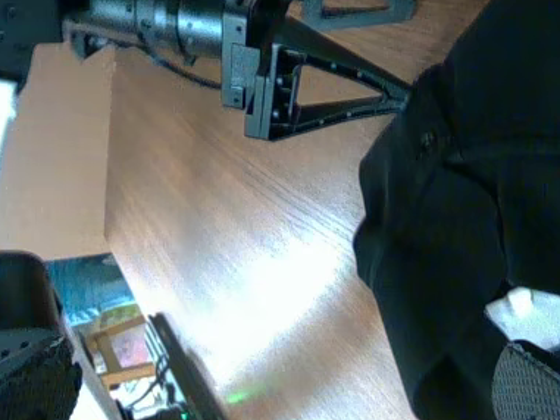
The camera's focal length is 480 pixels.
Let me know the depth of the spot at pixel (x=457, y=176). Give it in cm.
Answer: approx. 23.7cm
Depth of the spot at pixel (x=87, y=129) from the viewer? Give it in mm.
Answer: approx. 951mm
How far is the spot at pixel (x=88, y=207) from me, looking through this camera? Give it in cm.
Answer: approx. 102.2cm
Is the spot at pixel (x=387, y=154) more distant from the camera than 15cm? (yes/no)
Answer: yes
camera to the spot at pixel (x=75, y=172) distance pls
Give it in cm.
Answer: approx. 97.6cm
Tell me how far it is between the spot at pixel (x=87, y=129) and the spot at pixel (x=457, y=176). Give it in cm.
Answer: approx. 87.0cm
